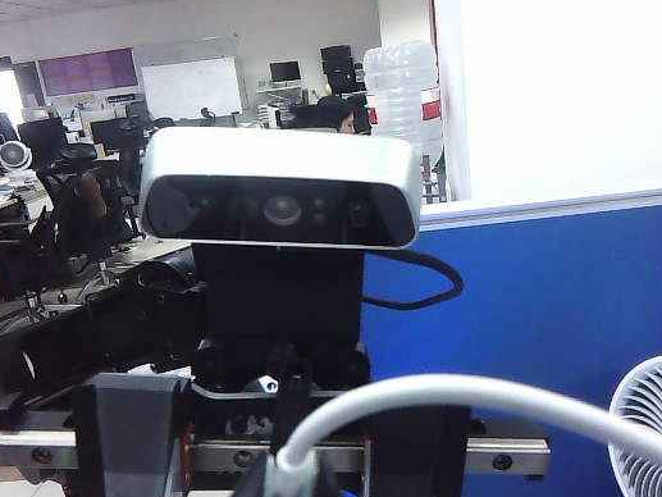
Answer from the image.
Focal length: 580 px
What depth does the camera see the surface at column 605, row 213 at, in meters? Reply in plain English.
Seen from the camera, the surface at column 605, row 213 lies at a depth of 0.602 m.
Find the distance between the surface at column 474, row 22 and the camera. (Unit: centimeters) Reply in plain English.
From the lens, the surface at column 474, row 22 is about 150.5 cm away.
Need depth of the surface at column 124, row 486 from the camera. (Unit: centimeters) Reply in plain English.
The estimated depth of the surface at column 124, row 486 from the camera is 17.5 cm.
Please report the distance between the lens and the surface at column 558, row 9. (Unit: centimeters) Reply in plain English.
In this image, the depth of the surface at column 558, row 9 is roughly 147.5 cm.
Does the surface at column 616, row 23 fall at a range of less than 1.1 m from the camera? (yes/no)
No
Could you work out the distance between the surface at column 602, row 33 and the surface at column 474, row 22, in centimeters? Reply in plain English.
Taking depth into account, the surface at column 602, row 33 and the surface at column 474, row 22 are 33.0 cm apart.
